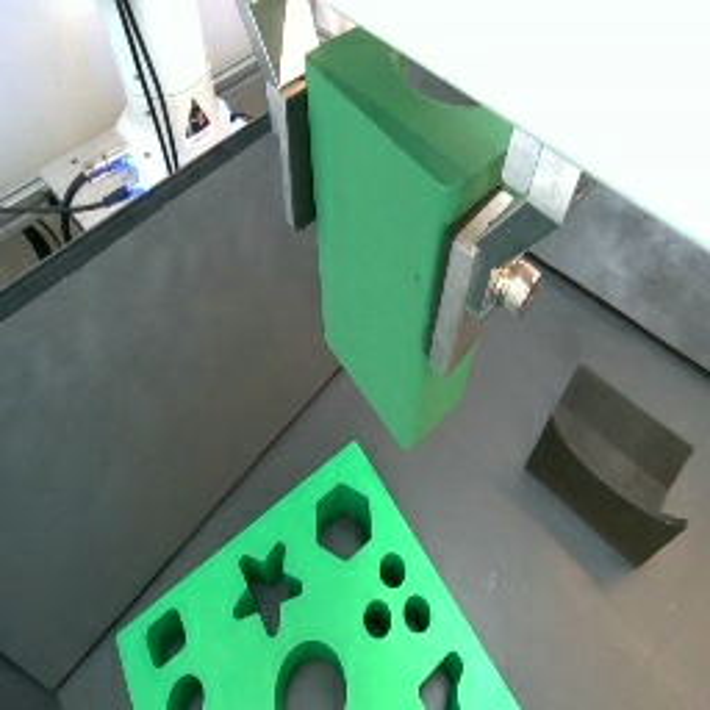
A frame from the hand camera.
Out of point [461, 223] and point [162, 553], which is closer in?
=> point [461, 223]
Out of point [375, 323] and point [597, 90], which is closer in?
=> point [597, 90]
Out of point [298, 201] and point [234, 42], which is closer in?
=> point [298, 201]
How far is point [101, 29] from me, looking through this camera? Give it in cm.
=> approx. 70.8cm
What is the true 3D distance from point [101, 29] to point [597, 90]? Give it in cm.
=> approx. 86.9cm
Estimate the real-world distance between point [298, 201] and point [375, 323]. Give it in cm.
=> approx. 4.5cm
